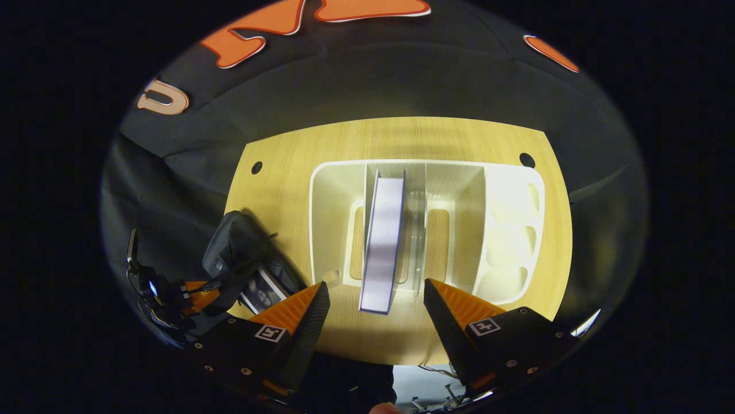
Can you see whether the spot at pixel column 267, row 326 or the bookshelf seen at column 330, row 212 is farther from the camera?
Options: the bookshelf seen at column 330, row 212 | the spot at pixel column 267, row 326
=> the bookshelf seen at column 330, row 212
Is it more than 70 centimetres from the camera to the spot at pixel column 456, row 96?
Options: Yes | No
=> No
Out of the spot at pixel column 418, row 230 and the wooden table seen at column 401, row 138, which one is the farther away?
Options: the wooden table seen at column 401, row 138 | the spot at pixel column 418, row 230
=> the wooden table seen at column 401, row 138
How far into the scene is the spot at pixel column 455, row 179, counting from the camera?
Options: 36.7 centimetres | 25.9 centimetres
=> 25.9 centimetres
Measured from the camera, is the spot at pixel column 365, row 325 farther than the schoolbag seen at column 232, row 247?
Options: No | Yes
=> No
